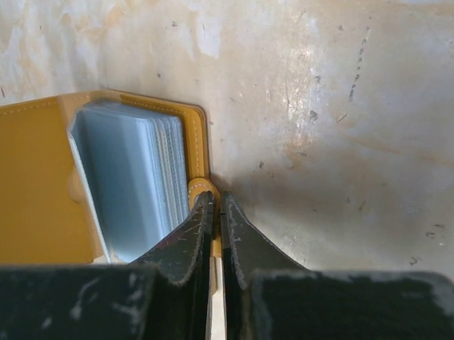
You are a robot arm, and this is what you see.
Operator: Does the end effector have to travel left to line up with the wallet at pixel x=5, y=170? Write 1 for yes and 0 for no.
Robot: 1
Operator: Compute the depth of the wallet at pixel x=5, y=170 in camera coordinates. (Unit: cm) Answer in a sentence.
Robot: The estimated depth of the wallet at pixel x=5, y=170 from the camera is 15.9 cm.
